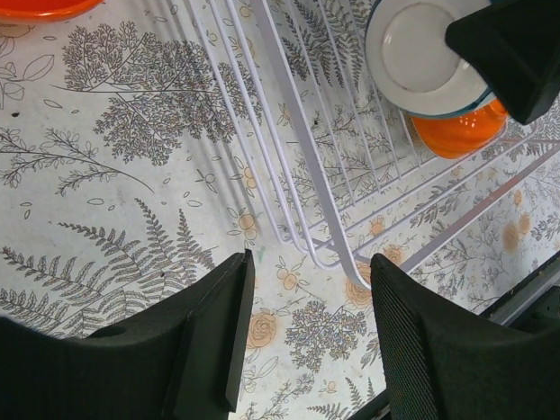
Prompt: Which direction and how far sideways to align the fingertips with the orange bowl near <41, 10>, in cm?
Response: Left 12.0cm

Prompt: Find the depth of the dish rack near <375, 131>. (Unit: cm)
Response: Roughly 36.4cm

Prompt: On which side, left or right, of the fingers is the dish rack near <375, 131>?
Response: Right

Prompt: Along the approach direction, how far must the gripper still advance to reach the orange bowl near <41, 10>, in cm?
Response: Roughly 9.6cm

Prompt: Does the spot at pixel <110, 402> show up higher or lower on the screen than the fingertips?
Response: Lower

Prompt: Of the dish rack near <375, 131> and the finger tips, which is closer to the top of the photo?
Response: The dish rack near <375, 131>

